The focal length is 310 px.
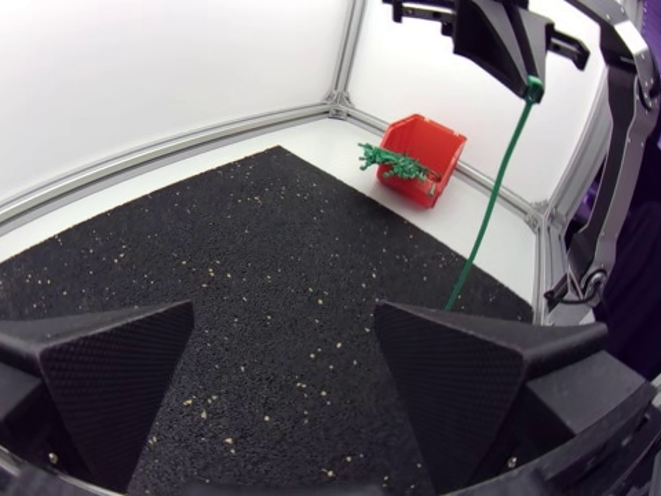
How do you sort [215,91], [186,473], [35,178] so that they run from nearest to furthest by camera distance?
1. [186,473]
2. [35,178]
3. [215,91]

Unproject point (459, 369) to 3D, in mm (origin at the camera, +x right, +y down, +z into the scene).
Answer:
(30, 28, 63)

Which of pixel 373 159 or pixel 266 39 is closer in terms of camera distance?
pixel 373 159

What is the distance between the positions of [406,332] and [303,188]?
461mm

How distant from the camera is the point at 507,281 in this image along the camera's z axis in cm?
49.8

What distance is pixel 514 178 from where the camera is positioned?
2.372 ft

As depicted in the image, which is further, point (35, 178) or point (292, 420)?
point (35, 178)

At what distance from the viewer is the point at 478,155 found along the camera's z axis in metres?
0.753

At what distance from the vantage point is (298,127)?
0.767m

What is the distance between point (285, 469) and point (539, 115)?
0.854 metres

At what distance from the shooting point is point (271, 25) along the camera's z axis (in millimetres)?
556

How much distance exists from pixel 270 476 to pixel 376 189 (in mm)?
523

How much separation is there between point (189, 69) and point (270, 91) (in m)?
0.247

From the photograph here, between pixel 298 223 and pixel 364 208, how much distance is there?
13.2 cm

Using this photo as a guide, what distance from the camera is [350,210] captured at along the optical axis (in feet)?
1.684

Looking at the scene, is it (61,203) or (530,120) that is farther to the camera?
(530,120)

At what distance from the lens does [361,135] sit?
824 mm

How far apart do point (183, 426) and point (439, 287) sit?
364 mm

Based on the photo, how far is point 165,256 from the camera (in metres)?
0.341

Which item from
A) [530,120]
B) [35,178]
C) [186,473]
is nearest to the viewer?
[186,473]

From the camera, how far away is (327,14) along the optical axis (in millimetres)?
662

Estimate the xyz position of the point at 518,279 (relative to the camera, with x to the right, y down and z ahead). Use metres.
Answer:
(0.357, 0.063, 0.512)

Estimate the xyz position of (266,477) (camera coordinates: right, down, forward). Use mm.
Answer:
(-44, 191, 203)
